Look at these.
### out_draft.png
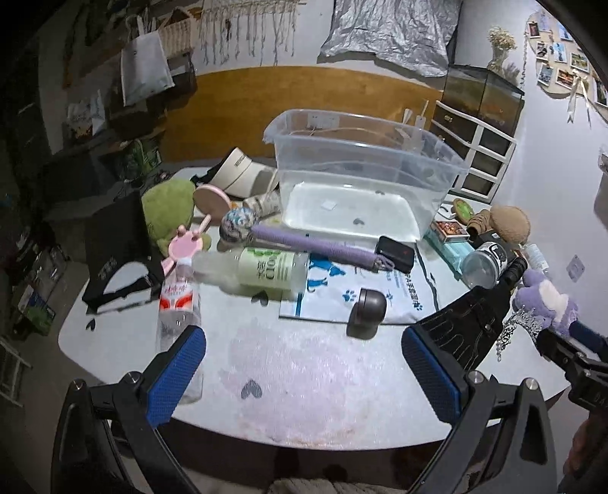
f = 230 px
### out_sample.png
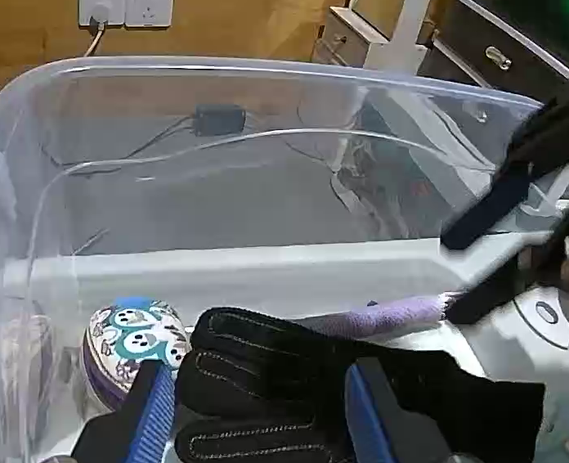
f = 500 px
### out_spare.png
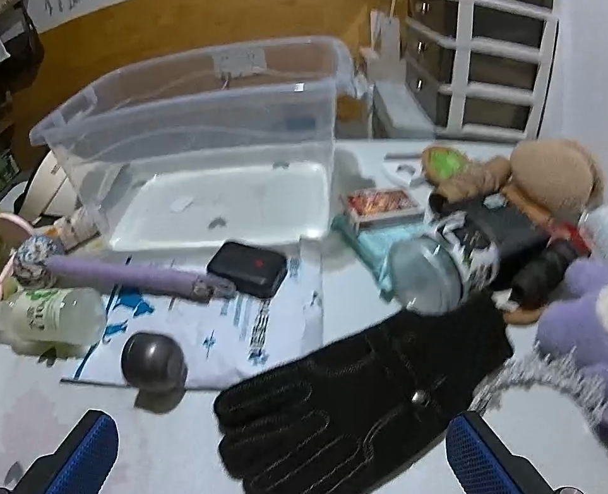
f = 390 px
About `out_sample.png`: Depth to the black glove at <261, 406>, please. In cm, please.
Approximately 29 centimetres

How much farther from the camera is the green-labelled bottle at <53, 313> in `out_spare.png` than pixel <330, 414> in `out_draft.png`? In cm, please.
10 centimetres

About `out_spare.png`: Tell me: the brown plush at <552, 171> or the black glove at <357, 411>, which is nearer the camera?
The black glove

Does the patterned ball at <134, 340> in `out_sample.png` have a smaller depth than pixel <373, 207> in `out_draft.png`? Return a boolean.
True

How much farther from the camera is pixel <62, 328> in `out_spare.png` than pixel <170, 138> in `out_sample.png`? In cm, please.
7 centimetres

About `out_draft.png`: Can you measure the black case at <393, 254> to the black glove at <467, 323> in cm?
Approximately 19 centimetres

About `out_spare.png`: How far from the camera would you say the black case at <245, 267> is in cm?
Approximately 41 centimetres

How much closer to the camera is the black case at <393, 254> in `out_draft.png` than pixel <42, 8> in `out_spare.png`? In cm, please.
54 centimetres

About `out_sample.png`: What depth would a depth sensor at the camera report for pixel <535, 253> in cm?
Approximately 19 centimetres

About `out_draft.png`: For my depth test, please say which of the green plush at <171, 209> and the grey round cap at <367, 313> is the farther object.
The green plush

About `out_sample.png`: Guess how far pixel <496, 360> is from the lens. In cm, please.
Approximately 42 centimetres

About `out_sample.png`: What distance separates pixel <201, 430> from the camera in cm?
Approximately 27 centimetres

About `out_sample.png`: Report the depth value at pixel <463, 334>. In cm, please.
Approximately 43 centimetres

